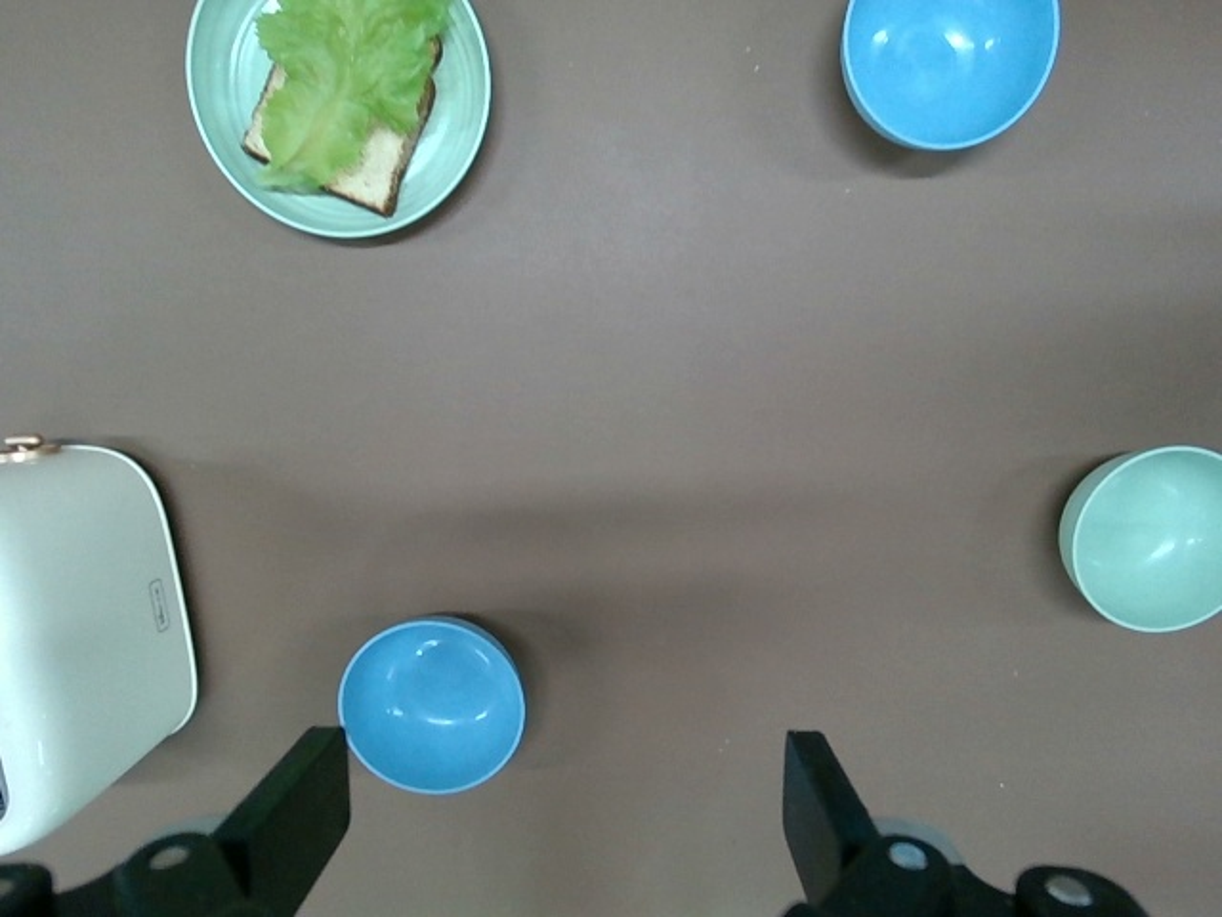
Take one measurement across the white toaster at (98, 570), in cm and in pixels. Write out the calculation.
Physical size ≈ 23.5 cm
Edges: (98, 447), (98, 793)
Size in pixels = 793 - 447 = 346 px
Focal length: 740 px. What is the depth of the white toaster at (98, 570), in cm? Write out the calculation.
Depth = focal length × physical size / size in pixels = 740 × 23.5 / 346 = 50.3 cm
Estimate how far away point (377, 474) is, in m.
0.56
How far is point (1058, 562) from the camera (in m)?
0.58
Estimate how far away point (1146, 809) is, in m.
0.62
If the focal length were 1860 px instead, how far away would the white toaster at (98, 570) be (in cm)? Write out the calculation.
Depth = focal length × physical size / size in pixels = 1860 × 23.5 / 346 = 126.3 cm
